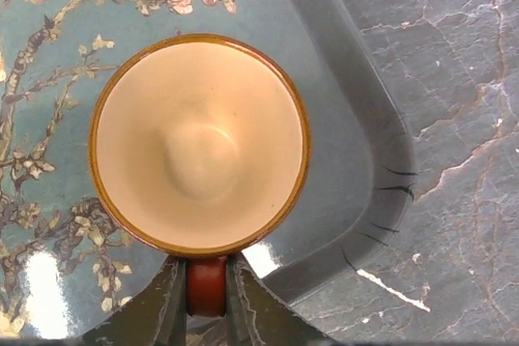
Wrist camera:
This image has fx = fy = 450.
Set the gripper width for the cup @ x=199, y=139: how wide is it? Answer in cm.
6.2 centimeters
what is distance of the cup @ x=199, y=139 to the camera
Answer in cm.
13.0 centimeters
